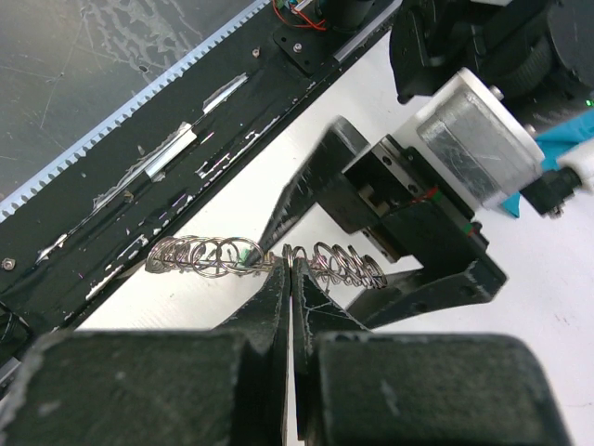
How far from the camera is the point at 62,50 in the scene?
15.35 inches

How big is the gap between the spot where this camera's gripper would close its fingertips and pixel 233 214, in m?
0.27

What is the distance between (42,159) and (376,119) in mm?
390

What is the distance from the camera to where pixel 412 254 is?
8.12 inches

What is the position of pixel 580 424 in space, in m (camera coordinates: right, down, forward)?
(0.382, 0.269, 0.485)

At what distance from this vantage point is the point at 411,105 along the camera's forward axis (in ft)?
1.62

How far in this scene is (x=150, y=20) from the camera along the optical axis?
419 mm

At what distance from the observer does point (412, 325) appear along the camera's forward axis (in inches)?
17.59

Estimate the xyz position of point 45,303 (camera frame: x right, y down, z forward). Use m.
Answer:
(-0.247, 0.078, 0.353)

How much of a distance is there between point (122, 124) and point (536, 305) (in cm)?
57.7

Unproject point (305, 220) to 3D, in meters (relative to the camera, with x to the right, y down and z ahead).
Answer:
(0.011, -0.004, 0.432)

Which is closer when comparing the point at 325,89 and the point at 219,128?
the point at 219,128

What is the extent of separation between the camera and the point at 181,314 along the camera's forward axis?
0.38 m

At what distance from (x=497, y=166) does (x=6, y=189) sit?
42.9 cm

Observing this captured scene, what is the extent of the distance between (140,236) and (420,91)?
0.997 ft

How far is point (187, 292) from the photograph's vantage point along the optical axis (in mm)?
389

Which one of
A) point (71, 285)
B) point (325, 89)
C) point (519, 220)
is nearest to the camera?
point (71, 285)

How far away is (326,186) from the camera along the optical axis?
19.7 centimetres

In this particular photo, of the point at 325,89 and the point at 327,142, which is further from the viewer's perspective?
the point at 325,89

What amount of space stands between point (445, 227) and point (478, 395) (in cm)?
16.1

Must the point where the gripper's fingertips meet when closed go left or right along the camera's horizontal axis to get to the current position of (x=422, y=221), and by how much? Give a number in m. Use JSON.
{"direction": "right", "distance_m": 0.067}

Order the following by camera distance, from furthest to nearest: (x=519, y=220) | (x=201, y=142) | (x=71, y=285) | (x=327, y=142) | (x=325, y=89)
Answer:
(x=519, y=220), (x=325, y=89), (x=201, y=142), (x=71, y=285), (x=327, y=142)

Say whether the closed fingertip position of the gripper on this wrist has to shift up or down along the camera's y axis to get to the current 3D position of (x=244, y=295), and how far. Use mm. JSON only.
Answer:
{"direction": "down", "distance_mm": 63}

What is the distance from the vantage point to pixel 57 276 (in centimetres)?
35.8

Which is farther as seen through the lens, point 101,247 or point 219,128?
point 219,128

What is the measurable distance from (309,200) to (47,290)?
304mm

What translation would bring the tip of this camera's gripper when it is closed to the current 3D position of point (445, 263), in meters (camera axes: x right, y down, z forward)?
(0.082, 0.004, 0.046)
